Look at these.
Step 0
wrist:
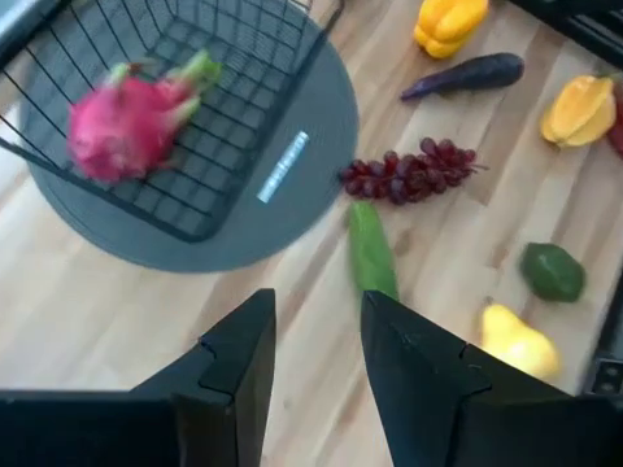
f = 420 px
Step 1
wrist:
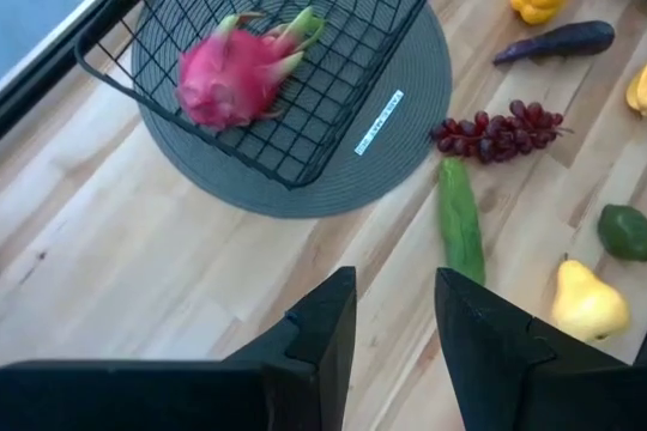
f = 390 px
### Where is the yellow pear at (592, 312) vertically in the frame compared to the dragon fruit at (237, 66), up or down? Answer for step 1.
down

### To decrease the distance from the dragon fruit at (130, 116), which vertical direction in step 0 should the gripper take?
up

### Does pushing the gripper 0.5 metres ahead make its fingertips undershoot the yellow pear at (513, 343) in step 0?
no

